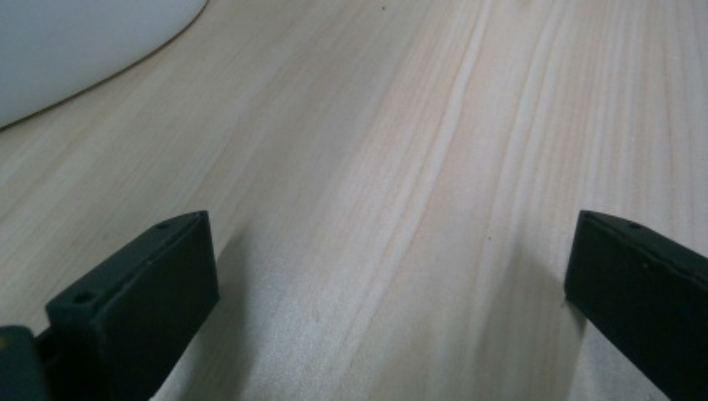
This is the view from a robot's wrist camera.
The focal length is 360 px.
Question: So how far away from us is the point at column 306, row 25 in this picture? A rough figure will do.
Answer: Around 0.15 metres.

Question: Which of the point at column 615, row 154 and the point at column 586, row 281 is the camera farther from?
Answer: The point at column 615, row 154.

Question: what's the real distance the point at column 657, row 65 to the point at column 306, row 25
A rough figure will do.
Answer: Around 0.14 metres.

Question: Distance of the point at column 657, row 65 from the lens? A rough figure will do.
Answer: Around 0.14 metres.

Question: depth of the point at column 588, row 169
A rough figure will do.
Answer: Around 0.12 metres.

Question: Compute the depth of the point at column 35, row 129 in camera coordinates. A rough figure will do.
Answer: Around 0.12 metres.

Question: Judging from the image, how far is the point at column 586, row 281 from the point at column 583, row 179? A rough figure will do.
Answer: Around 0.05 metres.

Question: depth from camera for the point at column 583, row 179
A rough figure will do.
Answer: Around 0.12 metres.

